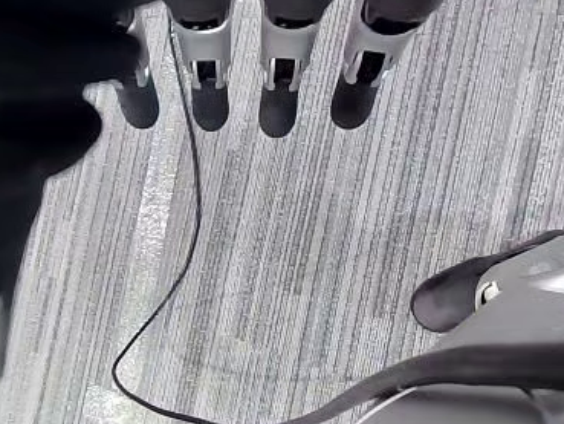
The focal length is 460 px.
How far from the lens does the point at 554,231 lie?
1.799ft

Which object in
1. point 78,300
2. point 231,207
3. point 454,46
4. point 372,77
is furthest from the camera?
point 78,300

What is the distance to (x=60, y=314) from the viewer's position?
2.437ft

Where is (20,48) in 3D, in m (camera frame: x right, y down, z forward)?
(-0.028, -0.018, 0.045)

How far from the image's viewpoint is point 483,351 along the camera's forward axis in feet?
0.386

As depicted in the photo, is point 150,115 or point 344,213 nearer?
point 150,115

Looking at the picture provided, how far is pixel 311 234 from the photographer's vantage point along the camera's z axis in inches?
24.20

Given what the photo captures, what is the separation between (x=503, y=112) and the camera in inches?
22.41

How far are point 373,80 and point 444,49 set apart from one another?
48.7 centimetres

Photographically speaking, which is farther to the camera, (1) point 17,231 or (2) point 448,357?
(2) point 448,357

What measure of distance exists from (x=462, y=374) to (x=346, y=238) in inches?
19.14

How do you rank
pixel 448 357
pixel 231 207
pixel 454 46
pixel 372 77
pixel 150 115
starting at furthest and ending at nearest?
pixel 231 207
pixel 454 46
pixel 150 115
pixel 372 77
pixel 448 357

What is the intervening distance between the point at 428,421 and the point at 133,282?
64.2 centimetres

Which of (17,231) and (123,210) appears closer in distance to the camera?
(17,231)

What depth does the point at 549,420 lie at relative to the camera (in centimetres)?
10.6

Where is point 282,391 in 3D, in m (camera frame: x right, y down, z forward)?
(-0.002, 0.233, 0.620)

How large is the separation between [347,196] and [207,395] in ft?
1.115

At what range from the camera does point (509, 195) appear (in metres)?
0.563

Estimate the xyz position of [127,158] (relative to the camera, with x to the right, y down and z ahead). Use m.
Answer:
(-0.248, -0.086, 0.713)

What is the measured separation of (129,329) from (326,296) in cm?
31.4

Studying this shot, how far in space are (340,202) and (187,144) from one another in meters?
0.241

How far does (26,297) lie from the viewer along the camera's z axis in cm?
77.4

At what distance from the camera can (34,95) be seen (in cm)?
4.9
